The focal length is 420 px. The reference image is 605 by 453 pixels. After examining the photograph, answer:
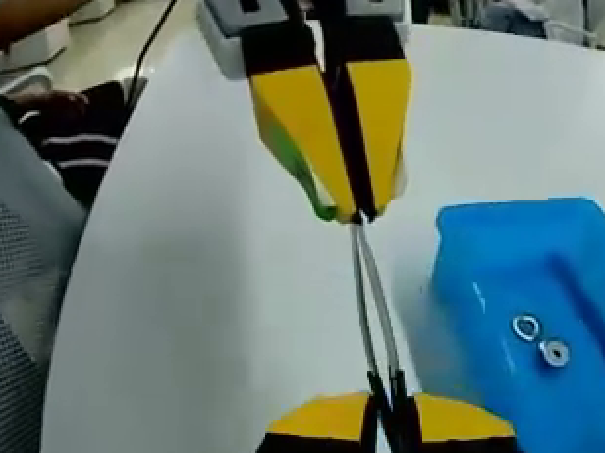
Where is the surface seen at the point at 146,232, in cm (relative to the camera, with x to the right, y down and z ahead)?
(-11.4, 0.5, 28.8)

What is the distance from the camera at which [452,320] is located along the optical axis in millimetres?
224

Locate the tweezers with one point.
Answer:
(374, 299)

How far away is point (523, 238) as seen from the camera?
0.802ft

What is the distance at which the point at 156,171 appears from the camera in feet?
1.115

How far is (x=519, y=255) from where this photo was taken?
10.00 inches

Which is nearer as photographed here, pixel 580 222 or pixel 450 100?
pixel 580 222

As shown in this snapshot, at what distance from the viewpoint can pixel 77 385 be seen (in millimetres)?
200

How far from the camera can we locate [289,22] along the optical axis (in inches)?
4.97

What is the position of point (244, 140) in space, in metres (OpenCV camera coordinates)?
(-0.055, -0.078, 0.375)

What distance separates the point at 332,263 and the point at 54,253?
0.211 meters

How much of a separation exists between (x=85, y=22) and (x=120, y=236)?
419.6 centimetres

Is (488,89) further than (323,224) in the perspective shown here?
Yes

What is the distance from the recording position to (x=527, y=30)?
1.731 metres

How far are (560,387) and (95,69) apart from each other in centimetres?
288.3

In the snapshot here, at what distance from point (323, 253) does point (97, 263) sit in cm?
15.9

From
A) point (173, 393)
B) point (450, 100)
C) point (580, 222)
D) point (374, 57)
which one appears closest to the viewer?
point (374, 57)

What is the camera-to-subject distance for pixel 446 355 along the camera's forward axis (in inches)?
8.39
